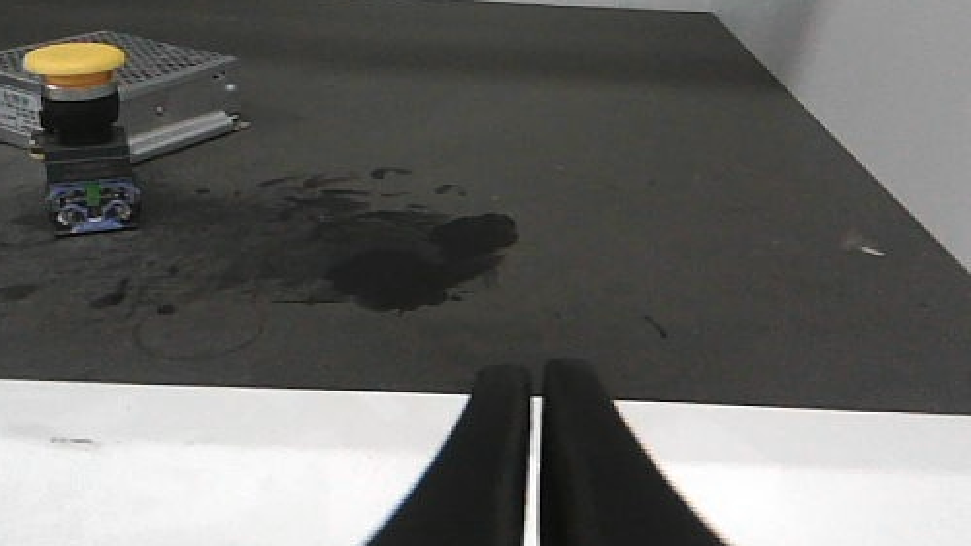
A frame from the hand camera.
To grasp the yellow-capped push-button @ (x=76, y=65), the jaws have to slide left.
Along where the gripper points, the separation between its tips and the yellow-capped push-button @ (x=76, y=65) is 278 millimeters.
